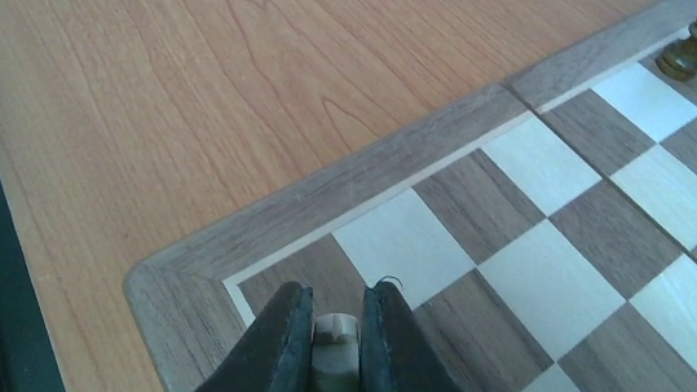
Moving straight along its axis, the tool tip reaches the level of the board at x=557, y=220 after 0.06 m.
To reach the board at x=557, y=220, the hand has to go right.
